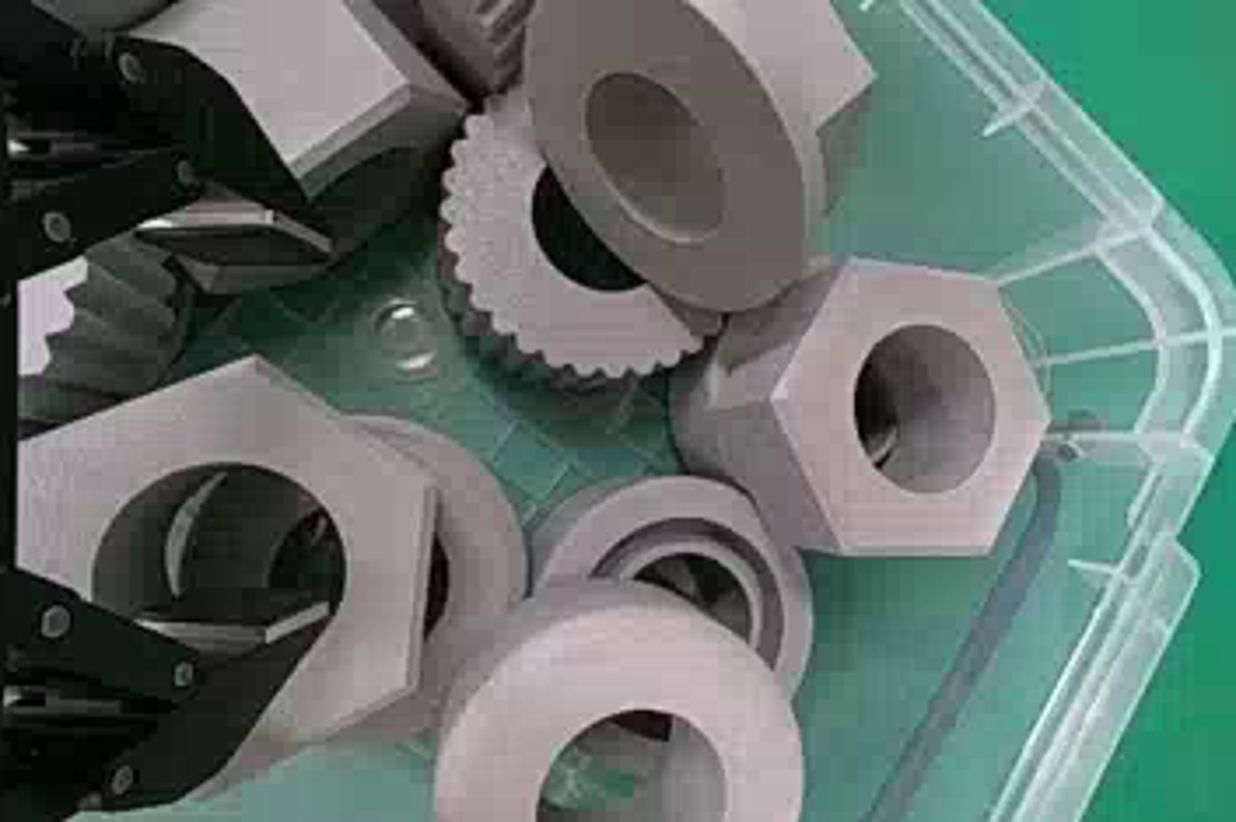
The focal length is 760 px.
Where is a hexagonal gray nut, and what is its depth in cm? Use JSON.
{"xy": [831, 372], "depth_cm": 21.5}
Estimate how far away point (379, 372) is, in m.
0.28
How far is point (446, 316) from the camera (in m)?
0.29
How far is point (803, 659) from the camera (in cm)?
26.4
